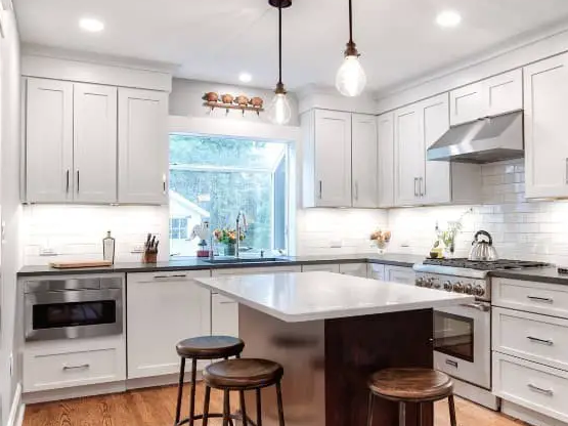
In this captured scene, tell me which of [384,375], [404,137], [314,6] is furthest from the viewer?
[404,137]

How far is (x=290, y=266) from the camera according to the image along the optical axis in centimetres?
499

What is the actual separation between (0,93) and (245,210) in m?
3.12

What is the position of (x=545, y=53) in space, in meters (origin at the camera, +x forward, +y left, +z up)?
(3.75, -1.78, 1.08)

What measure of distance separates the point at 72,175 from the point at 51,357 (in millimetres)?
1387

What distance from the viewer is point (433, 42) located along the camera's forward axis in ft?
13.7

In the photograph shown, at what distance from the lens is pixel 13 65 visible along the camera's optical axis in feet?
12.5

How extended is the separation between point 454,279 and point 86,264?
2754mm

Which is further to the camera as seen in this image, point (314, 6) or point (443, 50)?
point (443, 50)

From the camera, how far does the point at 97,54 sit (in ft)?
15.5

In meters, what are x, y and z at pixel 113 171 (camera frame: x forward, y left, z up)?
(4.84, 1.35, 0.33)

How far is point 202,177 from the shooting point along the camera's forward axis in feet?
18.5

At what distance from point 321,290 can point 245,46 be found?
93.3 inches

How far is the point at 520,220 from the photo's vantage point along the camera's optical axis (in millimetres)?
4380

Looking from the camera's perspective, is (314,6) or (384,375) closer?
(384,375)

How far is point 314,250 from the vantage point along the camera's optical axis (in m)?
5.89

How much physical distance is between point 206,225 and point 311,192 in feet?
3.46

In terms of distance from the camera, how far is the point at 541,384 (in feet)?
10.9

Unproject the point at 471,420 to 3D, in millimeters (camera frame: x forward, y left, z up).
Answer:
(3570, -1217, -1347)

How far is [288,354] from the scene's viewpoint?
9.16 ft

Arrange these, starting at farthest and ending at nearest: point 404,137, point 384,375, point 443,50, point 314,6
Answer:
point 404,137 > point 443,50 > point 314,6 > point 384,375

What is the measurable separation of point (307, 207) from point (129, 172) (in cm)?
171

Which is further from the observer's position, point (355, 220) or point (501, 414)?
point (355, 220)
